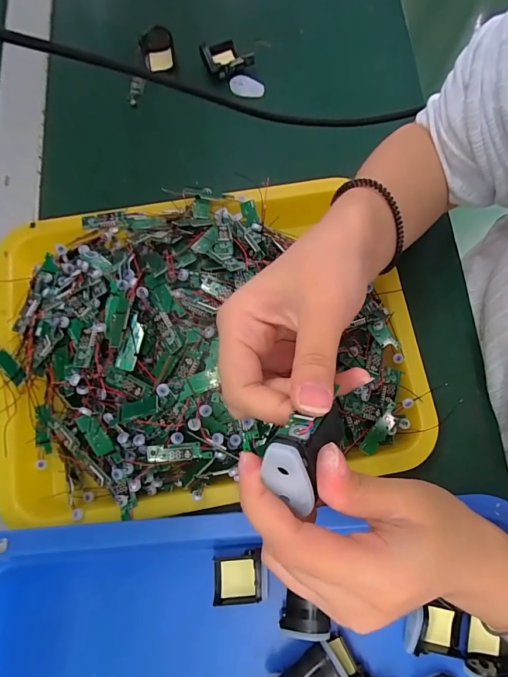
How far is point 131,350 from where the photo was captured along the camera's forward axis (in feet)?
0.902

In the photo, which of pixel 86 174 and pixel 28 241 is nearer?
pixel 28 241

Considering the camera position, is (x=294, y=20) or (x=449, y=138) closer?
(x=449, y=138)

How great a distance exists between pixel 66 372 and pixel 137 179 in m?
0.314

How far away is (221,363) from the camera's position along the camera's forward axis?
0.169m

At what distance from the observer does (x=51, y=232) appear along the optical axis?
0.360m

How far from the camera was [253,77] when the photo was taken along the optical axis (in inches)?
17.54

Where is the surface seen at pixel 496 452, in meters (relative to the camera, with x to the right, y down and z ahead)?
(0.198, 0.095, 0.269)

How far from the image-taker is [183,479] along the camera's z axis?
267mm

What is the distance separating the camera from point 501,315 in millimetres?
247

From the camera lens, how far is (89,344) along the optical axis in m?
0.276

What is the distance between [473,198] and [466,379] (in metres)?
0.143

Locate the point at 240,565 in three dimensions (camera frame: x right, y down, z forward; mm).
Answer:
(-10, 174, 257)

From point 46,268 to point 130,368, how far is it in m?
0.127

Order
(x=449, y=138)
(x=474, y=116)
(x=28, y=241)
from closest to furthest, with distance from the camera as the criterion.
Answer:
(x=474, y=116) < (x=449, y=138) < (x=28, y=241)

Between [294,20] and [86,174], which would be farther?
[294,20]

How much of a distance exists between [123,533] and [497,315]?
304mm

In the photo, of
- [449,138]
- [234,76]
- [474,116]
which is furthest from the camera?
[234,76]

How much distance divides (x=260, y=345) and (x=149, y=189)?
42.0 cm

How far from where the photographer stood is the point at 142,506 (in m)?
0.263

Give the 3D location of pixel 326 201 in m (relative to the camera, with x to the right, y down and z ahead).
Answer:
(0.069, -0.118, 0.354)

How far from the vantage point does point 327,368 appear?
15.0 centimetres

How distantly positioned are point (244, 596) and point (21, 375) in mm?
237
